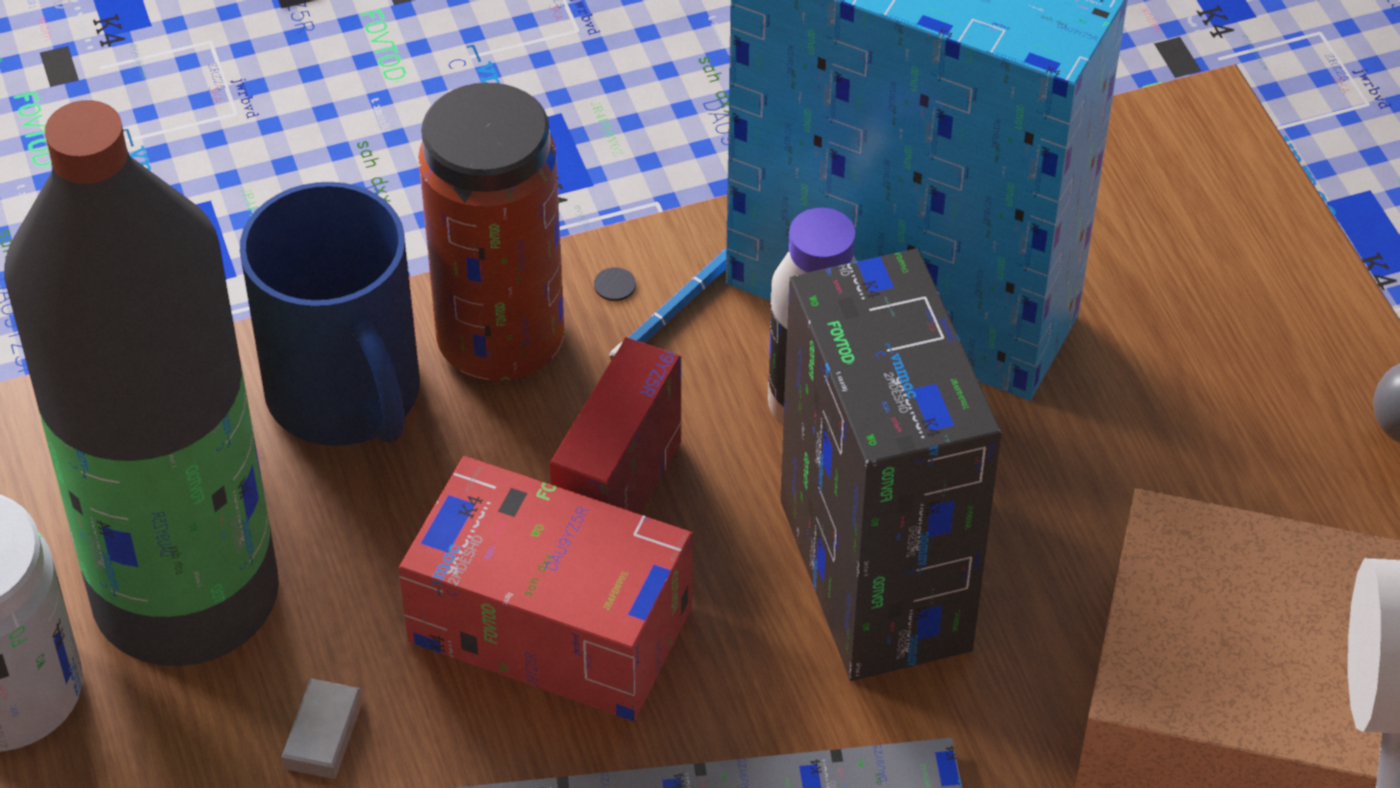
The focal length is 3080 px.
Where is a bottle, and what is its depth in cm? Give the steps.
Pixel: (142, 398)
Opposite edges: (38, 408), (239, 355)
Size in the image = sqrt((239 - 38)^2 + (408 - 355)^2) = 208 px
Actual size: about 8.6 cm
Distance from the camera = focal length * actual size / size in the image = 3080 * 8.6 / 208 = 127.3 cm
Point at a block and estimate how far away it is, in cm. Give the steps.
Pixel: (322, 728)
Opposite edges: (307, 772), (338, 684)
Size in the image = sqrt((338 - 307)^2 + (772 - 684)^2) = 93 px
Actual size: about 4.4 cm
Distance from the camera = focal length * actual size / size in the image = 3080 * 4.4 / 93 = 145.7 cm
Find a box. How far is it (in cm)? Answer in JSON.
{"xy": [886, 462], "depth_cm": 128.3}
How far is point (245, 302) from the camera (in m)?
2.710
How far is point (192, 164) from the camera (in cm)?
281.3
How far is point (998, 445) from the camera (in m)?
1.297
